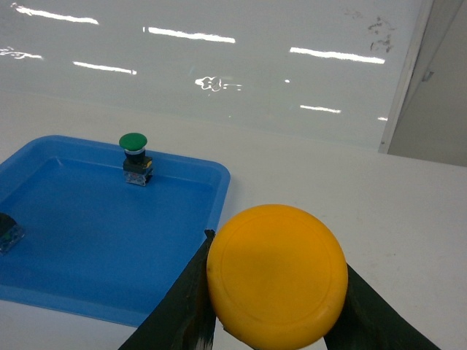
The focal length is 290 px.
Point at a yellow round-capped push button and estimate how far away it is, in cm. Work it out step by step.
Pixel: (278, 266)
Edge pixels: (207, 277), (346, 277)
Size in the image = 346 - 207 = 139 px
Physical size ≈ 3.5 cm
Distance = focal length * physical size / size in the image = 290 * 3.5 / 139 = 7.3 cm
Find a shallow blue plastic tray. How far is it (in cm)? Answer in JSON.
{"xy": [107, 243], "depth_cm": 36.7}
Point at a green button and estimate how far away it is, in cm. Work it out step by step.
Pixel: (133, 141)
Edge pixels: (119, 141), (147, 141)
Size in the image = 147 - 119 = 28 px
Physical size ≈ 3.8 cm
Distance = focal length * physical size / size in the image = 290 * 3.8 / 28 = 39.4 cm
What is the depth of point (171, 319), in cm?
6.4
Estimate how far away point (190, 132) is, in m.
0.58
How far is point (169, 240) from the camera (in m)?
0.38
